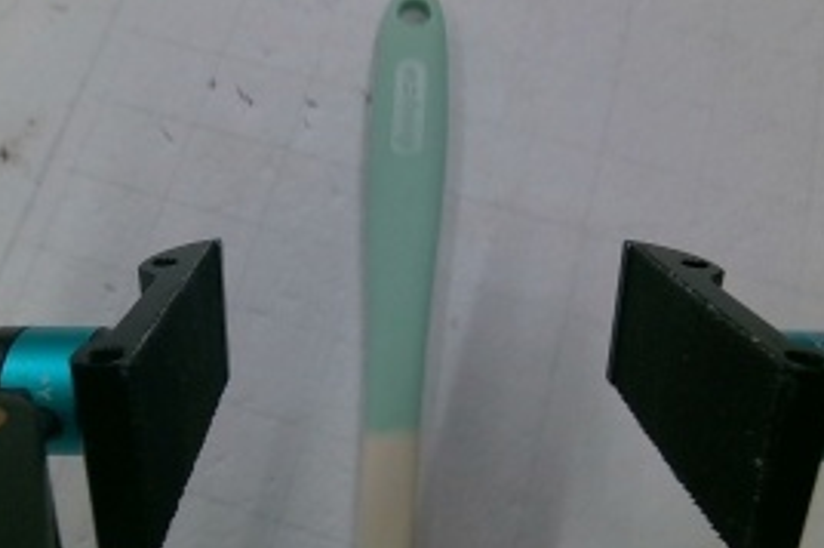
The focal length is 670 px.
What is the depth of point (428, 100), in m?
0.161
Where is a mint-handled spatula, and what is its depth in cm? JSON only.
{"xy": [401, 269], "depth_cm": 15.1}
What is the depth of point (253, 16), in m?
0.171
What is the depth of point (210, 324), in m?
0.095
